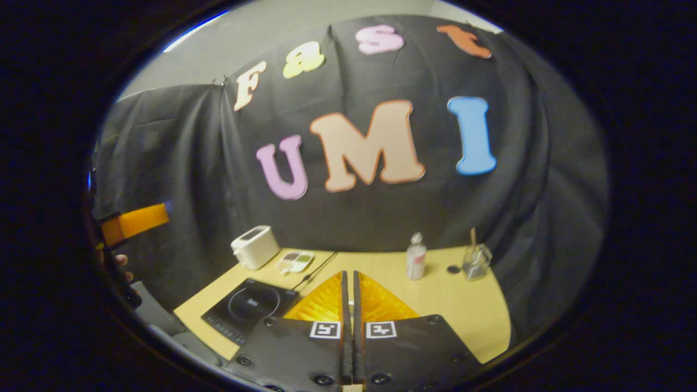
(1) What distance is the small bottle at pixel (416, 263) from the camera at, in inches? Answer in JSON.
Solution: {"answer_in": 20.8}
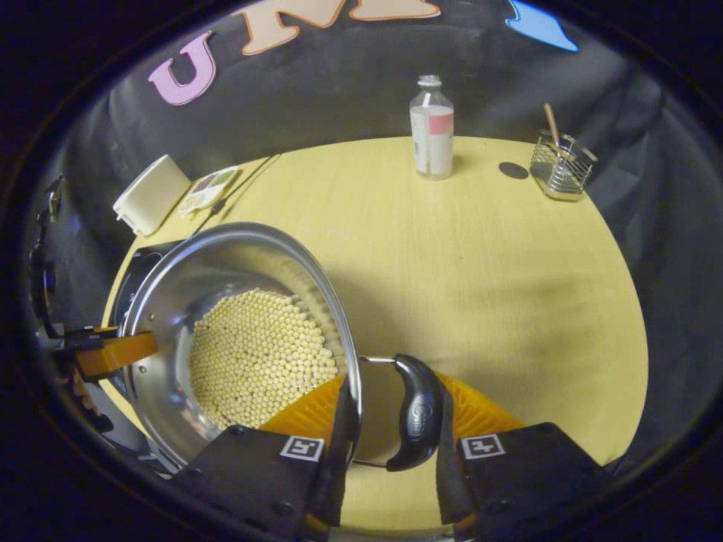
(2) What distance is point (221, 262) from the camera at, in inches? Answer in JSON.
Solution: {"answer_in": 8.5}
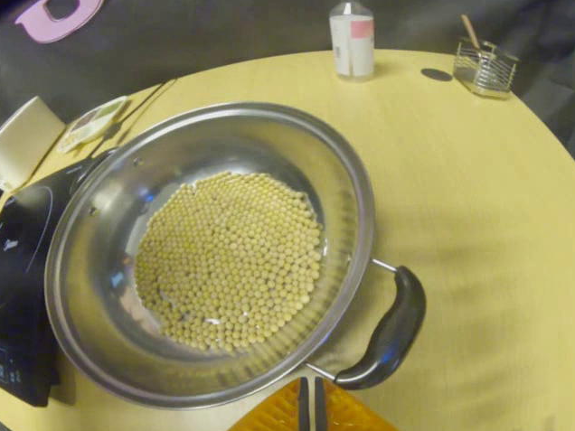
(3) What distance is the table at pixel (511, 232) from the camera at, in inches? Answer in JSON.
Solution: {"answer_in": 8.8}
